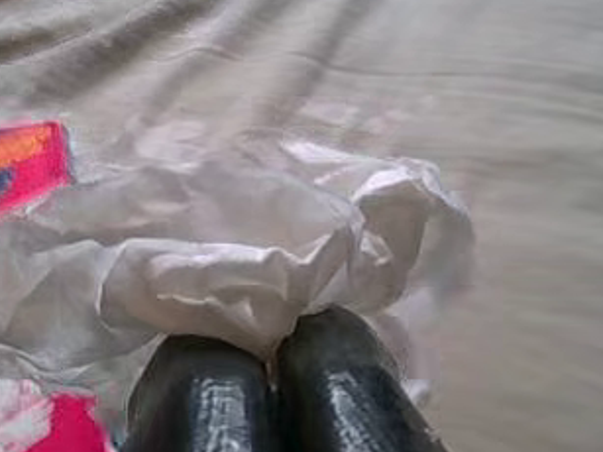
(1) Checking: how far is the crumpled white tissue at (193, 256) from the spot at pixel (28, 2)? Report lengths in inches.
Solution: 16.8
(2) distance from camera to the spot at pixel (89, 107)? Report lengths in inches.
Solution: 15.5
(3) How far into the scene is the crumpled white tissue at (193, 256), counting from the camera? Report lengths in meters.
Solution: 0.087
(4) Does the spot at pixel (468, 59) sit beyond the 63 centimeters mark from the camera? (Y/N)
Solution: N.
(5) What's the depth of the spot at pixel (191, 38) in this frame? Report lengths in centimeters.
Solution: 43.2
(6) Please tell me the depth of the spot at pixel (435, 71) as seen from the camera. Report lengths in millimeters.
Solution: 408
